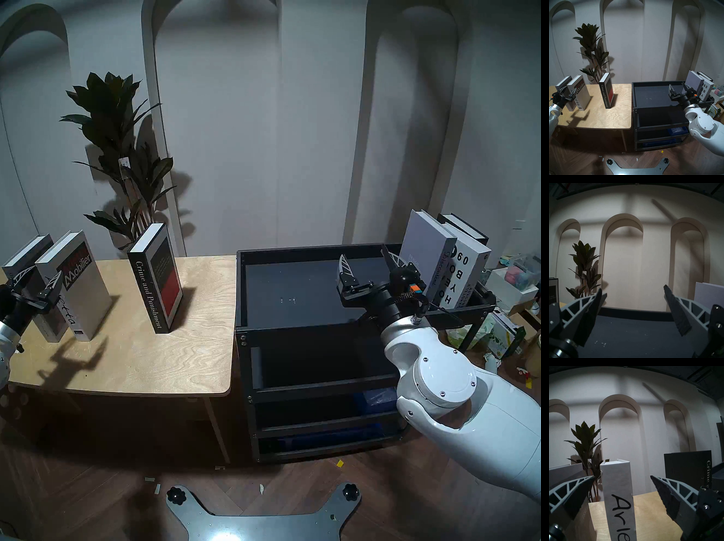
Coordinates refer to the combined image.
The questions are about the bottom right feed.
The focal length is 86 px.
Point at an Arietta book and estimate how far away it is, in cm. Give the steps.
Pixel: (619, 488)
Edge pixels: (604, 502), (633, 499)
Size in the image = √((633 - 604)² + (502 - 499)²) = 29 px
True size ≈ 3.9 cm
Distance from the camera = focal length × true size / size in the image = 86 × 3.9 / 29 = 11.6 cm
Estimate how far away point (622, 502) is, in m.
0.11
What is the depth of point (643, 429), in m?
1.59
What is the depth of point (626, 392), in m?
1.55
